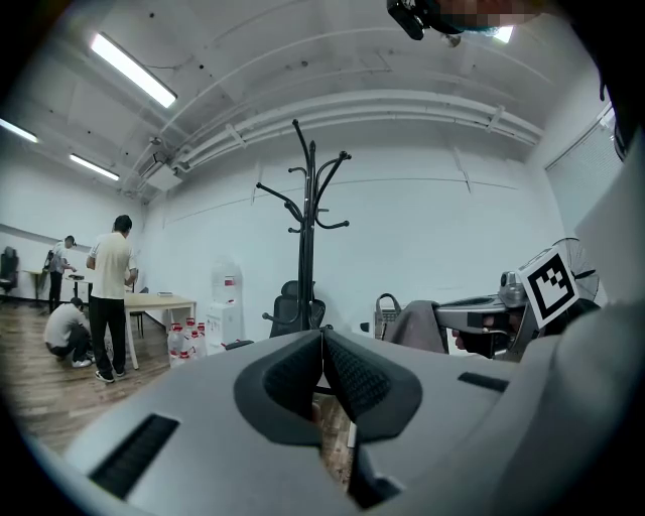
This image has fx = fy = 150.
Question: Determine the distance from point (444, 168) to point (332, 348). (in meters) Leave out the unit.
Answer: 2.12

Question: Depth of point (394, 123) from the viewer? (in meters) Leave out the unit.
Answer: 1.57

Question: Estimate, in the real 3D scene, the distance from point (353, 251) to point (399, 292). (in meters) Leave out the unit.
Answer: 0.57

